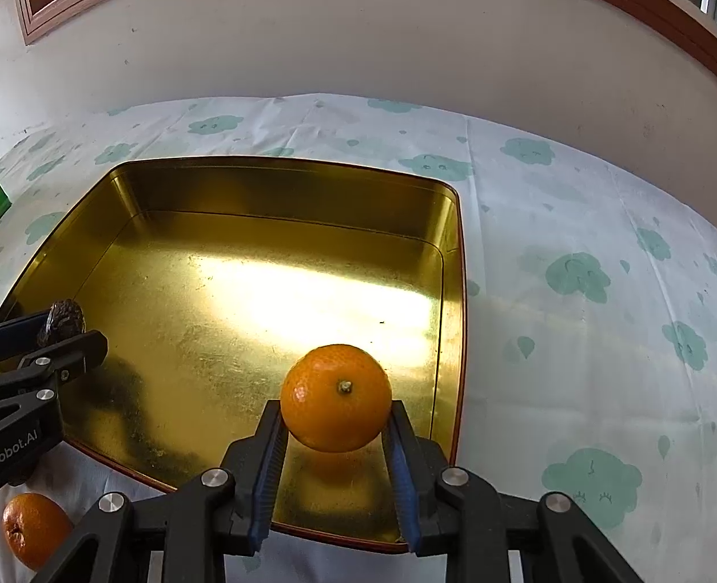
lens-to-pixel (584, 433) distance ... 14.8 centimeters
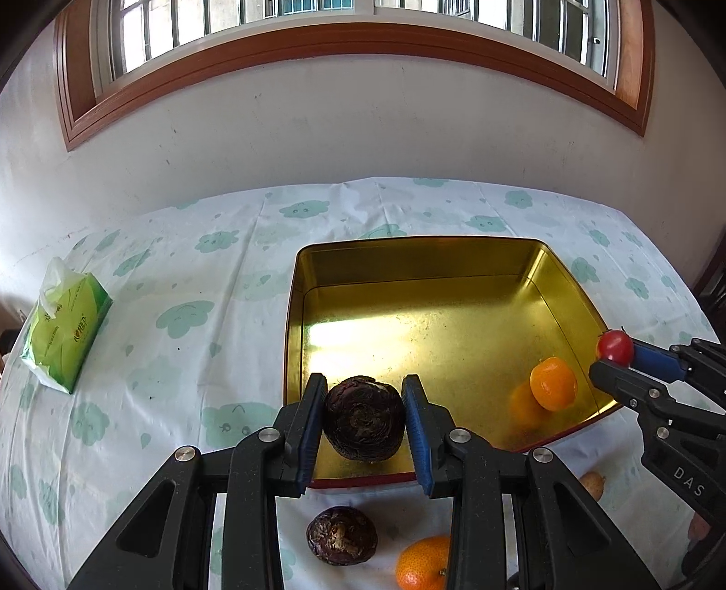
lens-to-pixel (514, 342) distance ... 21.6 centimeters
